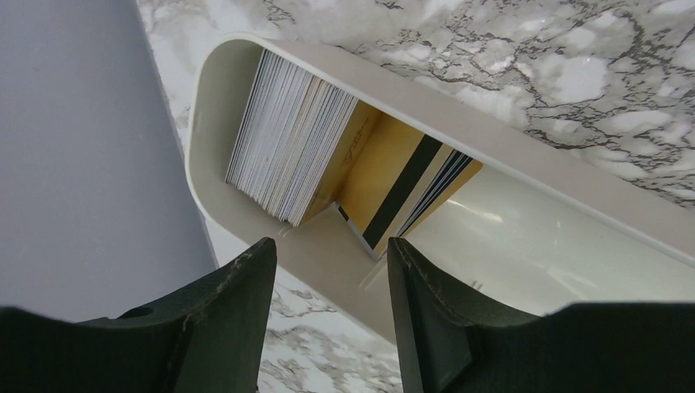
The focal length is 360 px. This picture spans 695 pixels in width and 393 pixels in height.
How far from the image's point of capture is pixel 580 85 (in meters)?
0.17

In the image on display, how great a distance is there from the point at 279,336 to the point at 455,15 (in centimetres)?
29.0

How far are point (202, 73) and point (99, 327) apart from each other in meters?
0.15

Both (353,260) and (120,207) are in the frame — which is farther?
(120,207)

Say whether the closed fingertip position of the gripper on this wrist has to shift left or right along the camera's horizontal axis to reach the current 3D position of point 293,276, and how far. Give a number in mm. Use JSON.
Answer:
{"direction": "left", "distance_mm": 22}

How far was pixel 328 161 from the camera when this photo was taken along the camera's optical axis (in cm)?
17.9

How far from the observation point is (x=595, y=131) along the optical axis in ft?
0.55

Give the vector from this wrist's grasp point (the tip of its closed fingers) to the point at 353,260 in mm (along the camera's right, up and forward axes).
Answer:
(9, -15, 53)

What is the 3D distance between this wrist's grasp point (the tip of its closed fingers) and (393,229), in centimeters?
5.9

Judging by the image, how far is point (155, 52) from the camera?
0.933 feet

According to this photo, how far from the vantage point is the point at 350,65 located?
176mm

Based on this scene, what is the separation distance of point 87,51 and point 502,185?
0.33m

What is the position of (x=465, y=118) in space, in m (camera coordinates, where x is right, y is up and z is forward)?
(0.053, 0.038, 0.164)

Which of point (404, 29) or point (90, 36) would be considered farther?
point (90, 36)

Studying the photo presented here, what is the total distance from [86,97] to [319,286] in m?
0.26

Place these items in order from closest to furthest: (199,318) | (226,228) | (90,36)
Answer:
(199,318)
(226,228)
(90,36)

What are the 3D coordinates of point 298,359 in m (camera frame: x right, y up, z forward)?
(-0.048, -0.147, 0.326)

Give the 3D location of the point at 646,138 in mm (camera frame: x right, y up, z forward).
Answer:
(135, 28, 161)

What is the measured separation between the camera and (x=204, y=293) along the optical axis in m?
0.09

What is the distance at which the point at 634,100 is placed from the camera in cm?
15.8

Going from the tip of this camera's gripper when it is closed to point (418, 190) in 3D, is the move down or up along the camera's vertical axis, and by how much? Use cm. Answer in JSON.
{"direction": "up", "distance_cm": 2.4}

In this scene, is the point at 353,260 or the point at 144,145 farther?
the point at 144,145

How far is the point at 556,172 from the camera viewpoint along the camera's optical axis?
5.46 inches

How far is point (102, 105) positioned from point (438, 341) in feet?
1.10

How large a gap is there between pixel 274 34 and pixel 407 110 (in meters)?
0.14

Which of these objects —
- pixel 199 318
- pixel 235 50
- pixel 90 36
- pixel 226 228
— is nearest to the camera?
pixel 199 318

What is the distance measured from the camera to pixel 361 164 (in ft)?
0.71
